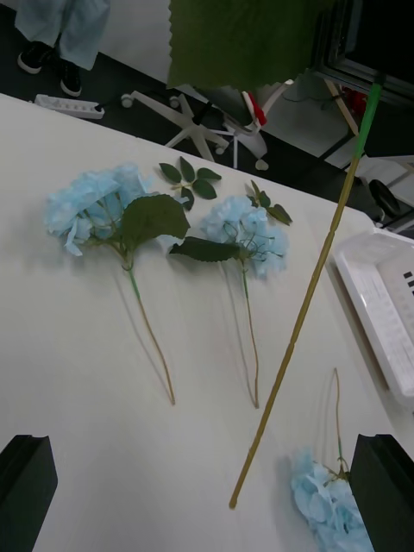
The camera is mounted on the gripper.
Query: Are the camera and pixel (298, 134) more than 100 centimetres apart? (yes/no)
Result: Yes.
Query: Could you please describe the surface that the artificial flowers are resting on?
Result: They are resting on a smooth white tabletop.
Query: Camera distance of the big dark green leaf seen at (241, 44)?
Result: 17.2 centimetres.
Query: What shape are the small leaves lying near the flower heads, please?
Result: Oval with pointed tips
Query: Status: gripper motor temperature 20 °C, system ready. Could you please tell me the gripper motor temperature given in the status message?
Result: The gripper motor temperature is 20 °C.
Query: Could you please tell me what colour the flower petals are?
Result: Light blue
